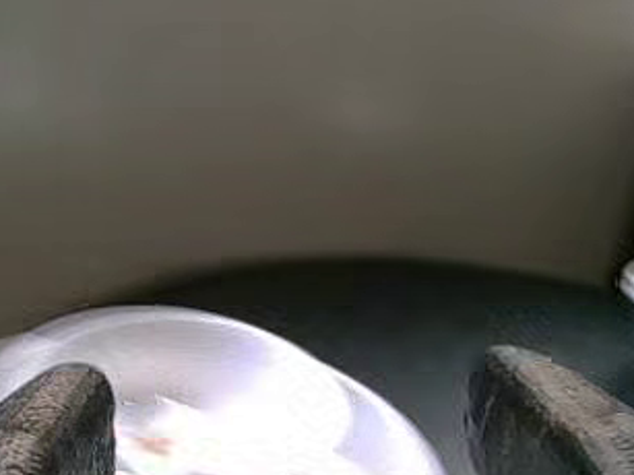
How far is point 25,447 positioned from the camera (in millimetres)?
71

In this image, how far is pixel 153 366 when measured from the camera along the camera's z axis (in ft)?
1.234

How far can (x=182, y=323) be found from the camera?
383mm

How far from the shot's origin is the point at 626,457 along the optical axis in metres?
0.074

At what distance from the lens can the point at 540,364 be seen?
9.6 centimetres

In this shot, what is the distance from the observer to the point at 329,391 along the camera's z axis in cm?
36.0

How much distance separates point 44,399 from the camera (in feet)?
0.271

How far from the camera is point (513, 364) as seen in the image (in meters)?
0.097

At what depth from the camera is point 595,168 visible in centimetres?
82.0
